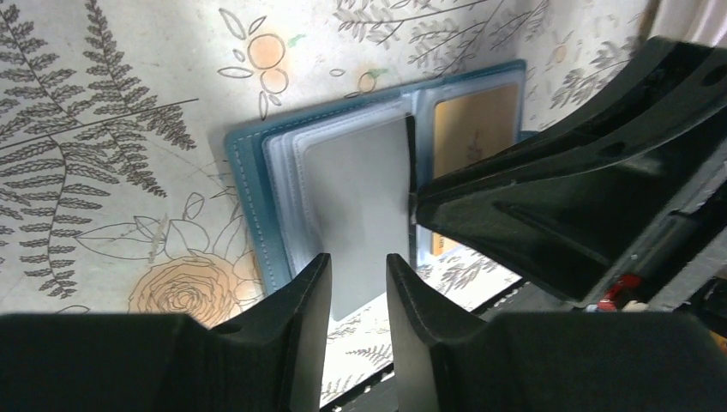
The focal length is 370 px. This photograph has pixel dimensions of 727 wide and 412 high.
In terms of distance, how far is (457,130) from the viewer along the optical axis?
7.06 inches

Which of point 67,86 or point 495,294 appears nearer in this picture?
point 67,86

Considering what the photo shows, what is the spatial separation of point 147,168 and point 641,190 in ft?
0.572

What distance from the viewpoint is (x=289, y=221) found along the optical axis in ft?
0.491

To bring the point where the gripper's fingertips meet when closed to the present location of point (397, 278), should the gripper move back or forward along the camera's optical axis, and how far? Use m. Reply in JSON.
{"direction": "back", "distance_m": 0.037}

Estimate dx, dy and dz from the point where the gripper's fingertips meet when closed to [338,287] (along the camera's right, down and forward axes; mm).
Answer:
(-11, 19, 29)

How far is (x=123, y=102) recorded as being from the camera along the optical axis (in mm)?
109

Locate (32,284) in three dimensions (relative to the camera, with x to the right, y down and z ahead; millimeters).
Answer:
(-105, 23, 115)

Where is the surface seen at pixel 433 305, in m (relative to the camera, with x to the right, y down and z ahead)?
(0.016, 0.023, 0.089)

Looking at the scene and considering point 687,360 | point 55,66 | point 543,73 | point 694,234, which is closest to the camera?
point 687,360

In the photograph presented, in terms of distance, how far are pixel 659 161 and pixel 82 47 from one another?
0.183 m

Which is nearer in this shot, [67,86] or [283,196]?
[67,86]

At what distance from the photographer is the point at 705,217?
0.129 m

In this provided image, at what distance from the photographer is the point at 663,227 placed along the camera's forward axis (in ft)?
0.433

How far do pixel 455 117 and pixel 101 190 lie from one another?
0.145m

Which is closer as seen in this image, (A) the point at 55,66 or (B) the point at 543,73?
(A) the point at 55,66

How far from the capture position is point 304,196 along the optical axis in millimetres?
149

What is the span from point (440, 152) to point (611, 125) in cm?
7.1

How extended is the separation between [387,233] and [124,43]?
12.3cm

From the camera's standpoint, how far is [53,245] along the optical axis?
0.113 meters

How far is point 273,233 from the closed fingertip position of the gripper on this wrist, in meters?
0.036

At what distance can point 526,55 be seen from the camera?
0.642ft

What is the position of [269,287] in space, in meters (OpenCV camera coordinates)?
(-0.041, 0.034, 0.160)

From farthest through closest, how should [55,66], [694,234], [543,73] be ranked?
1. [543,73]
2. [694,234]
3. [55,66]

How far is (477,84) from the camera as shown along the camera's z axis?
0.589 ft

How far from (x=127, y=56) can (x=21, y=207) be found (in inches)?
2.10

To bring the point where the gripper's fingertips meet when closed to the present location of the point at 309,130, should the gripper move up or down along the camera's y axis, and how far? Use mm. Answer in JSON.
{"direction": "up", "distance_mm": 48}
